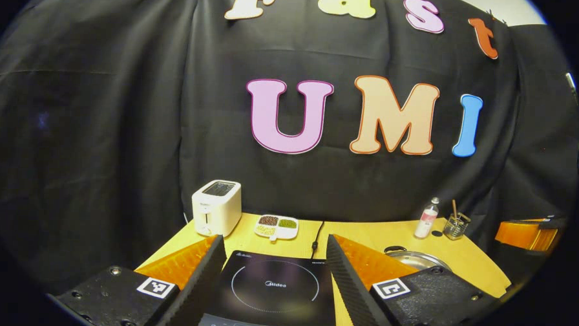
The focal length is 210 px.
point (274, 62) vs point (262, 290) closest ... Point (262, 290)
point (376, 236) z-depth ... 70.1 cm
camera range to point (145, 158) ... 62.8 cm
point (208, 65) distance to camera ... 70.6 cm
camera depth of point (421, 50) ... 57.9 cm
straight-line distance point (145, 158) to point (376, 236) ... 92.6 cm
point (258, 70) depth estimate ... 69.3 cm
